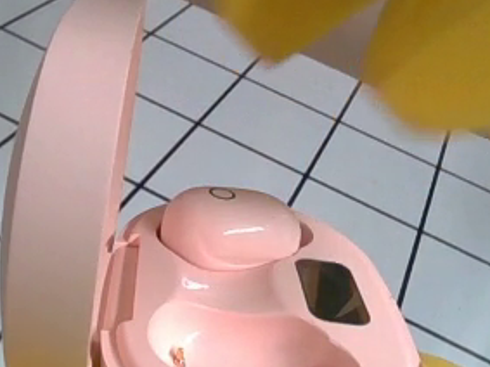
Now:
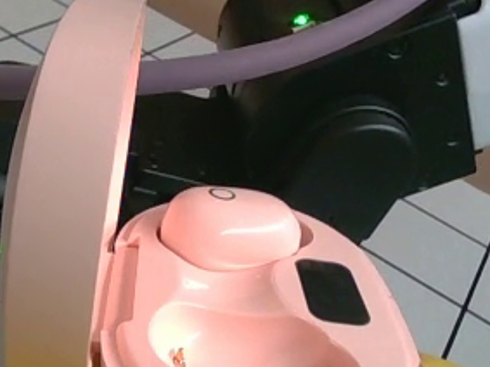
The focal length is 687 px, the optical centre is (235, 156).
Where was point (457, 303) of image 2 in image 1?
[413, 226]
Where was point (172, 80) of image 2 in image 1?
moved
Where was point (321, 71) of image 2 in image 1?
moved
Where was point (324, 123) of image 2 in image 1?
moved
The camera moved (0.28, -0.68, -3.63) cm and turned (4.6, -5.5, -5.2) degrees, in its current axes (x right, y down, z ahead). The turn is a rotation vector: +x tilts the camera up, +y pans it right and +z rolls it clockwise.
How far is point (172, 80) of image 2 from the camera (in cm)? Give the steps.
In image 1: it moved, so can't triangulate
Depth by eye ≈ 14.9 cm
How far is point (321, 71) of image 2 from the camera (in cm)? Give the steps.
In image 1: it moved, so can't triangulate
Depth by eye ≈ 17.5 cm
